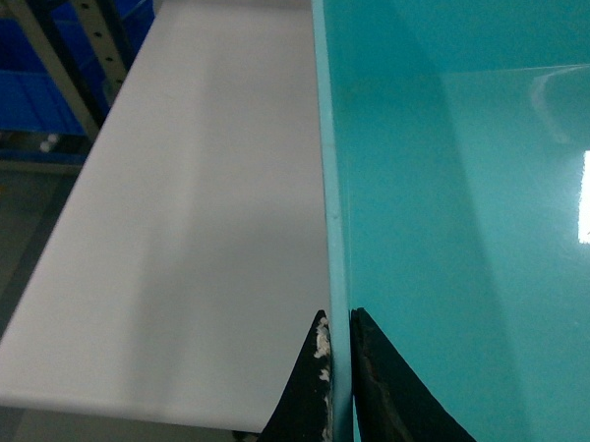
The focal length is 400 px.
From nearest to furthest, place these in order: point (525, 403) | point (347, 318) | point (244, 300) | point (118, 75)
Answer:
1. point (347, 318)
2. point (525, 403)
3. point (244, 300)
4. point (118, 75)

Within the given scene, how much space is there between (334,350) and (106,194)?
0.316 m

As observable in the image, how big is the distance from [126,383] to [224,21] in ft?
1.399

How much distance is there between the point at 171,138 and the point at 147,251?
0.125 m

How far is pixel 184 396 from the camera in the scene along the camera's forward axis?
0.253 metres

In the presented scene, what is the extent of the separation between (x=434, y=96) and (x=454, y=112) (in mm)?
15

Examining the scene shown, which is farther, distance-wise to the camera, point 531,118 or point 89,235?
point 89,235

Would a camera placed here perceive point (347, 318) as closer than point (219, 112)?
Yes

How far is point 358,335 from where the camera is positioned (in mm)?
84

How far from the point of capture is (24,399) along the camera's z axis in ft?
0.833

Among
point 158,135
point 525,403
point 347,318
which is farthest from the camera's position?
point 158,135

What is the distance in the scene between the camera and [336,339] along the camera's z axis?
0.263 feet

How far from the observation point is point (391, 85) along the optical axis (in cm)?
22.3

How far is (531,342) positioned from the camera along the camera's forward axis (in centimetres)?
16.4

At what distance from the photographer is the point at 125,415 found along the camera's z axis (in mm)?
250

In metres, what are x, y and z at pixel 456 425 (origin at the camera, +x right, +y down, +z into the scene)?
(0.027, 0.034, 0.063)

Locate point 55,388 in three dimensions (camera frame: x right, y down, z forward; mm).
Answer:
(-156, 110, 257)

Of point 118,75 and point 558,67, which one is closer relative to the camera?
point 558,67

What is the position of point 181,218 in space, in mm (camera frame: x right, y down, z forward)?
(-94, -2, 331)

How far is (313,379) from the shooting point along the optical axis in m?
0.072

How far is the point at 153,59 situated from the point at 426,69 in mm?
342

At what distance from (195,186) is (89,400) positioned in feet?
0.595

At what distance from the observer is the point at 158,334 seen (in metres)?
0.274
